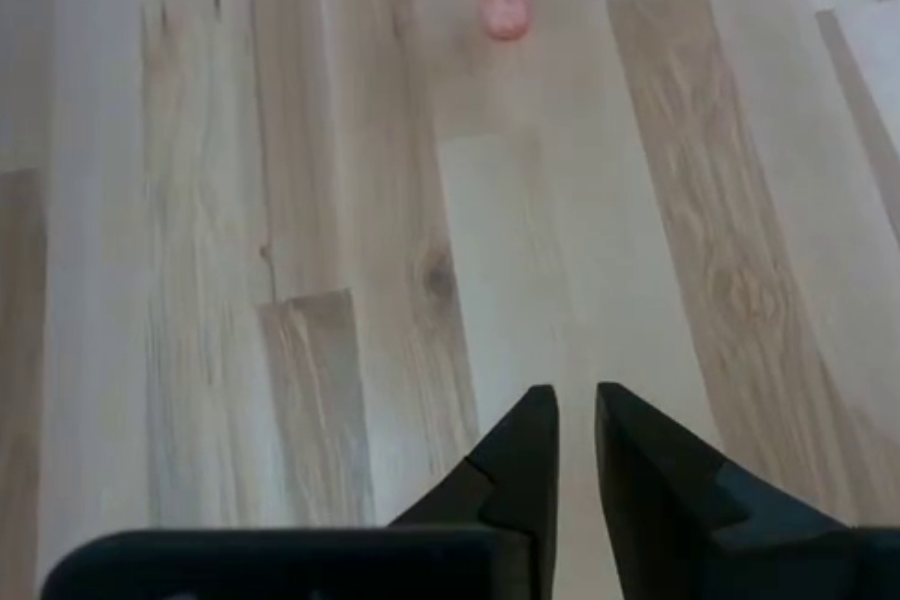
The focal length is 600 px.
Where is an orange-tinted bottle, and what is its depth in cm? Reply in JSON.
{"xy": [507, 15], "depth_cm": 27.5}
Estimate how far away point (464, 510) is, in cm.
6.2
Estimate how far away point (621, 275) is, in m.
0.24
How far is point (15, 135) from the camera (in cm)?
27.3
